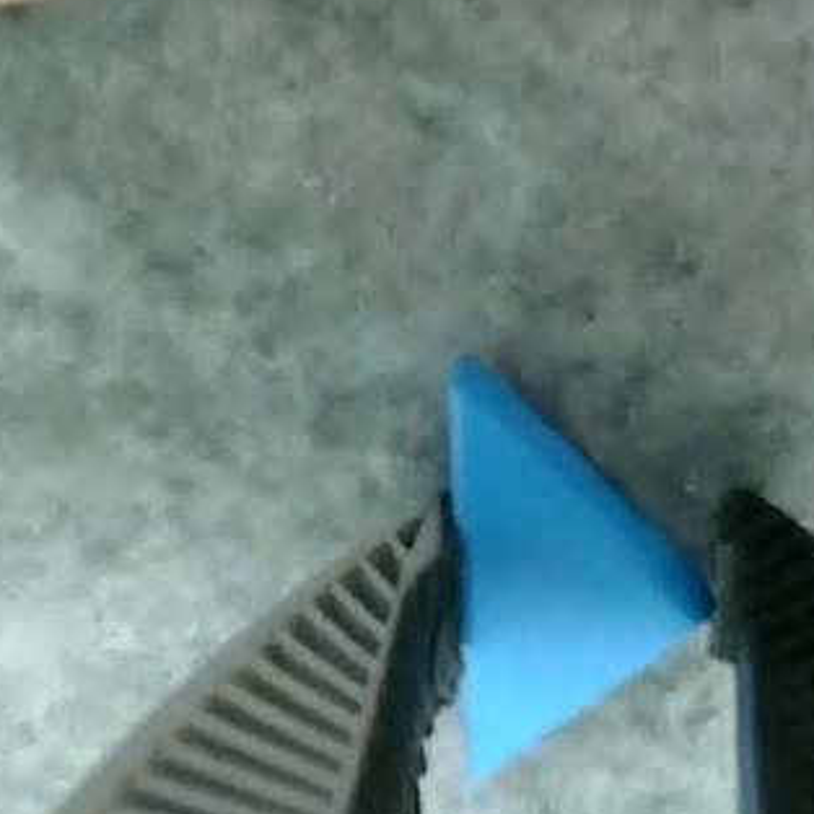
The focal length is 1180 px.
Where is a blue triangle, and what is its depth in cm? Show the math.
Location: (550, 584)
Opposite edges: (463, 570), (689, 559)
Size in pixels = sqrt((689 - 463)^2 + (570 - 559)^2) = 226 px
True size ≈ 2.2 cm
Depth = focal length * true size / size in pixels = 1180 * 2.2 / 226 = 11.5 cm
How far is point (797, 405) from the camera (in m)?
0.107
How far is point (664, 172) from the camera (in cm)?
9.9
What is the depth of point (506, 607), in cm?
11.2
